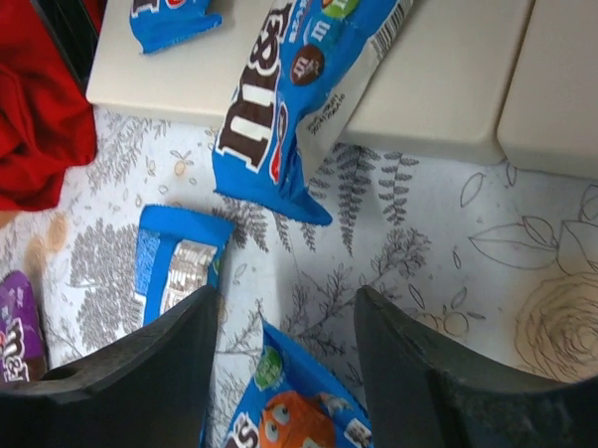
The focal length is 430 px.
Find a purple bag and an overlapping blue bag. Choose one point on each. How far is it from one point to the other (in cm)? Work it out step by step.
Purple bag: at (10, 300), depth ≈ 32.5 cm
Overlapping blue bag: at (320, 49), depth ≈ 11.7 cm
Gap in the image plane ≈ 24.1 cm
Depth gap = 32.5 - 11.7 = 20.8 cm
Total distance = sqrt(gap in the image plane^2 + depth gap^2) = sqrt(24.1^2 + 20.8^2) = 31.8 cm
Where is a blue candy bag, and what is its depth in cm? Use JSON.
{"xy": [165, 20], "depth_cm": 18.7}
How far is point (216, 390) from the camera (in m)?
0.211
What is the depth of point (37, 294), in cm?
33.6
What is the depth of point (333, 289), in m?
0.175
